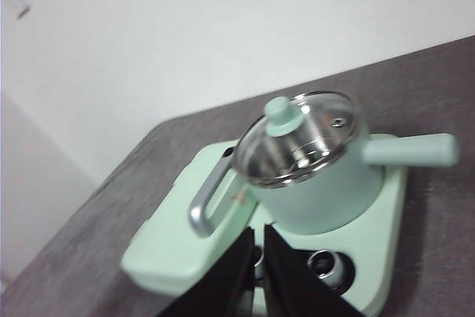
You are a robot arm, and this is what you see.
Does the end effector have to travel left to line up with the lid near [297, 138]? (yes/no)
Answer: no
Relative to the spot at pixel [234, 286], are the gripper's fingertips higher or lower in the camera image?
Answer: higher
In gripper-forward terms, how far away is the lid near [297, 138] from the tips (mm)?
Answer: 278 mm
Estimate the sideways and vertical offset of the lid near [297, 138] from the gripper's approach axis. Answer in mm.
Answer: 45 mm to the right / 59 mm down
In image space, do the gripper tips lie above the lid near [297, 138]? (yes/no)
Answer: no
